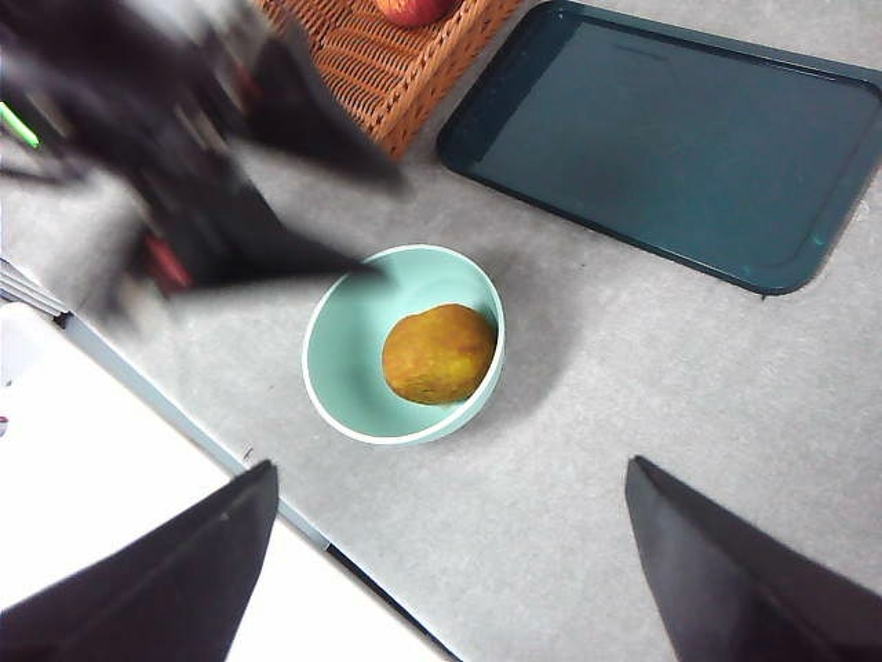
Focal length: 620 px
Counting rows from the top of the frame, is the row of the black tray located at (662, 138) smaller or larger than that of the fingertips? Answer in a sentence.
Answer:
The row number is smaller for the black tray located at (662, 138).
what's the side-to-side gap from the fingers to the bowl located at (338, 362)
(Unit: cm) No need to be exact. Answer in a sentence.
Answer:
Compared with the fingertips, the bowl located at (338, 362) sits off to the side by 7 cm left.
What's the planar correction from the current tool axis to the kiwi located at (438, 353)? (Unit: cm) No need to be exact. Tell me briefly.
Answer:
It's 1 cm left and 6 cm down.
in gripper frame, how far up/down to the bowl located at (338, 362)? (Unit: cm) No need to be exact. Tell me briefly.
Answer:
The gripper should go 9 cm down.
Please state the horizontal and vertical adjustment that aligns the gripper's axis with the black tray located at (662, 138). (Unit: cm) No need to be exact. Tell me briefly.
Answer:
You'd move 14 cm right and 4 cm up.
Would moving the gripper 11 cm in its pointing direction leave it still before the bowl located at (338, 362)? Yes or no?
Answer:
yes
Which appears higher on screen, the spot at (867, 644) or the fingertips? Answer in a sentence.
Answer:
In the photo, the fingertips appear higher than the spot at (867, 644).
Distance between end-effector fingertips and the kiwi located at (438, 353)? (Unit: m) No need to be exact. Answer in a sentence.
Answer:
Right now, the kiwi located at (438, 353) is 0.22 m from the gripper tips.
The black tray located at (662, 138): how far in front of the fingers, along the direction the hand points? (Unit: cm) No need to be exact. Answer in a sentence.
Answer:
The approach-axis offset between the TCP and the black tray located at (662, 138) is 32 cm.
